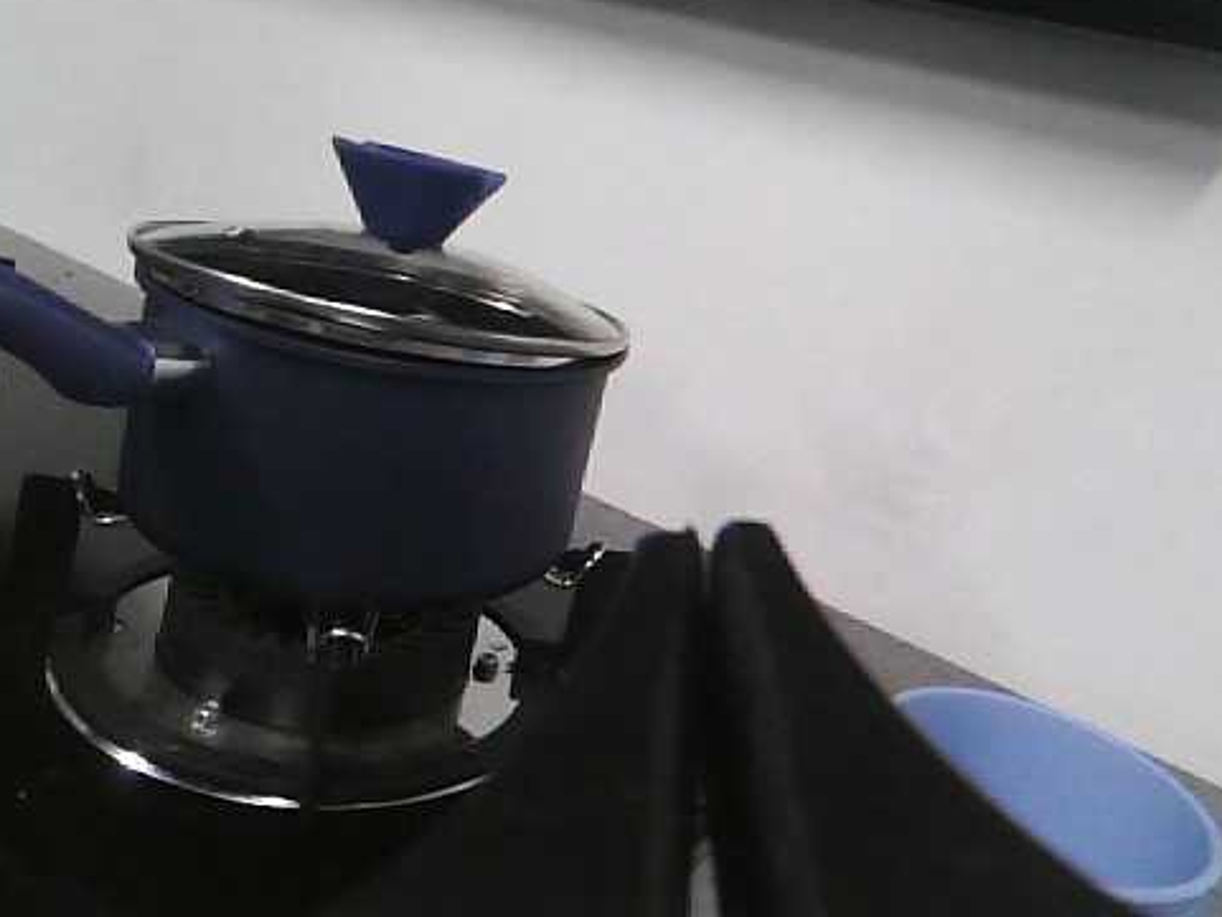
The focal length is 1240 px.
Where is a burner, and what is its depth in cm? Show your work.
Pixel: (245, 699)
Opposite edges: (46, 667), (500, 726)
Apparent span = √((500 − 46)² + (726 − 667)²) = 458 px
Real span ≈ 15.0 cm
Depth = focal length × real span ÷ apparent span = 1240 × 15.0 ÷ 458 = 40.6 cm
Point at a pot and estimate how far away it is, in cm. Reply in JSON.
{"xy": [364, 407], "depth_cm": 37.2}
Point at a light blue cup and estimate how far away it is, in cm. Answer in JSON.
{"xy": [1093, 801], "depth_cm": 32.6}
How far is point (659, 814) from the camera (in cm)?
6.9
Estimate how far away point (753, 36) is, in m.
0.668
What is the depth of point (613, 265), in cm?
71.5
